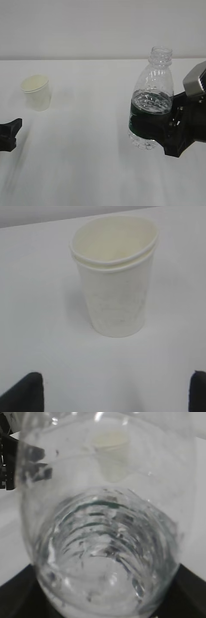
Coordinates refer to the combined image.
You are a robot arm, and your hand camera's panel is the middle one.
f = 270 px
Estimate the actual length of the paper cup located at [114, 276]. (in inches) 4.0 in.
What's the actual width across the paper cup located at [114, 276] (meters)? 0.058 m.
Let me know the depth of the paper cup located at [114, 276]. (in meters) 0.194 m.
